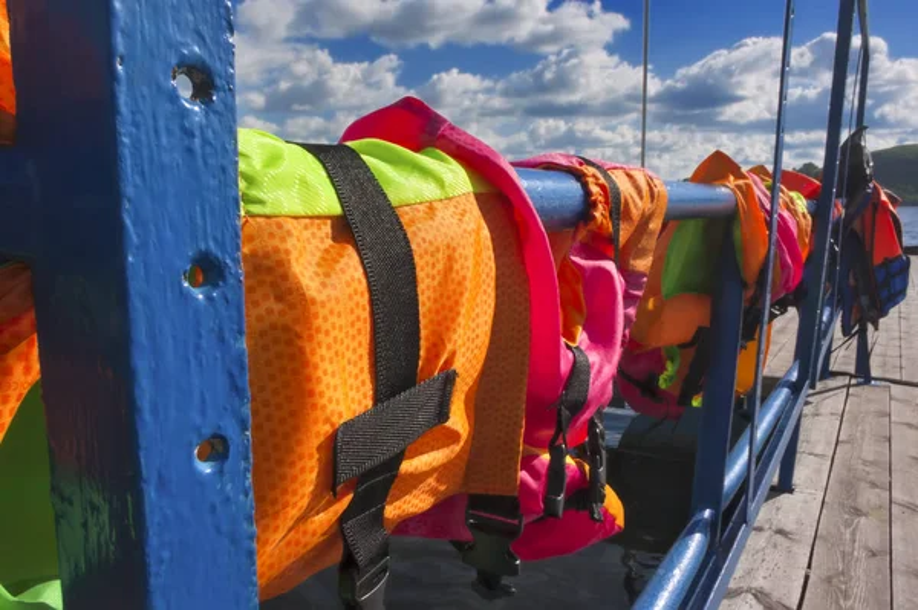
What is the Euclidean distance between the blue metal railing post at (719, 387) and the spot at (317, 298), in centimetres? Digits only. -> 117.1
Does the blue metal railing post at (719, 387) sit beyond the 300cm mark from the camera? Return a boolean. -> False
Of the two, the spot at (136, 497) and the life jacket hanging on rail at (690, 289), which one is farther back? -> life jacket hanging on rail at (690, 289)
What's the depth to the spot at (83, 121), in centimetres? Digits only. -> 80.9
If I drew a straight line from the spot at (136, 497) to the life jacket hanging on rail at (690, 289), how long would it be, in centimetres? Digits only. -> 142.2
